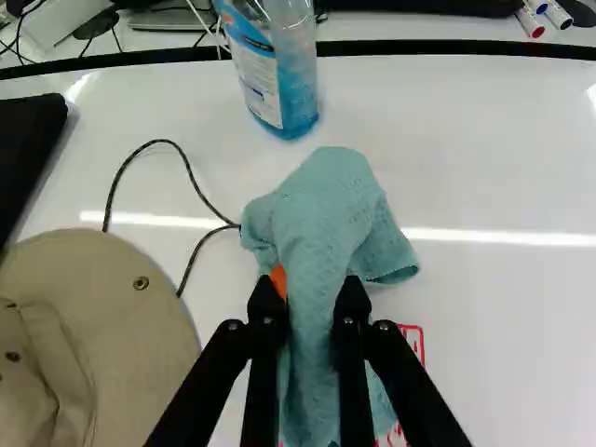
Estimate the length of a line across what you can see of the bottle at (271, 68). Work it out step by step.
True span: about 7.6 cm
Opposite edges: (238, 70), (316, 67)
Apparent span = sqrt((316 - 238)^2 + (70 - 67)^2) = 78 px
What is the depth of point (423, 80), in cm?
29.7
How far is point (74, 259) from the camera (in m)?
0.220
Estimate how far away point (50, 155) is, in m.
0.285
